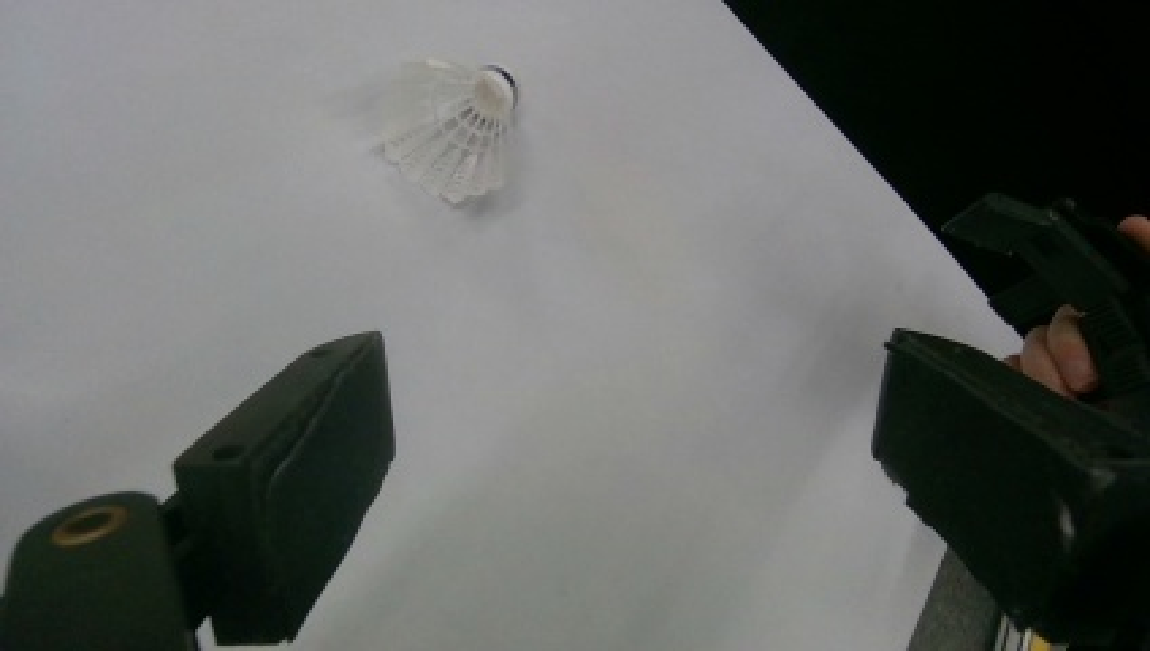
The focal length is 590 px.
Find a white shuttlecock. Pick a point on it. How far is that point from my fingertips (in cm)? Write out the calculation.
Where the fingertips would meet: pixel (625, 364), depth ≈ 11.4 cm
White shuttlecock: pixel (448, 101), depth ≈ 30.2 cm
Ahead = object depth - fingertip depth = 30.2 - 11.4 = 18.8 cm
Right of the fingertips ≈ -7.5 cm
Down from the fingertips ≈ -12.3 cm
Straight-line distance = sqrt(ahead^2 + right^2 + down^2) = sqrt(18.8^2 + (-7.5)^2 + (-12.3)^2) = 23.7 cm
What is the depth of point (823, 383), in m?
0.336
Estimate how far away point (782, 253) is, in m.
0.367
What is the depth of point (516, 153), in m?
0.307
